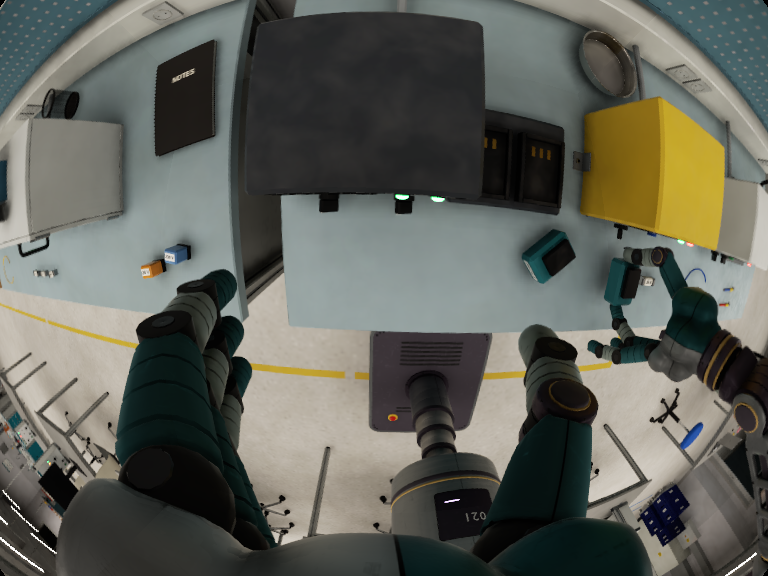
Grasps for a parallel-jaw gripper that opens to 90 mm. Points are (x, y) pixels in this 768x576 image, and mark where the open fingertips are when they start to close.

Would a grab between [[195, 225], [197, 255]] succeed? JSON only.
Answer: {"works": false, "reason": "misses"}

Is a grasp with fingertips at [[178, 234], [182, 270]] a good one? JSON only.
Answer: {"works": true}

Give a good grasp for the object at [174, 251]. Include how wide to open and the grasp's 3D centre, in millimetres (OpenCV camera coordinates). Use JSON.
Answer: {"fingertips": [[179, 267], [181, 237]], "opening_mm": 63, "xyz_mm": [-393, -68, 454]}

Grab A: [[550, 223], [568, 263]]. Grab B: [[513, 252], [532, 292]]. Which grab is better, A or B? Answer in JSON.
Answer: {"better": "A", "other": "misses"}

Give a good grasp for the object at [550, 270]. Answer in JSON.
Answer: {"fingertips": [[525, 245], [546, 284]]}

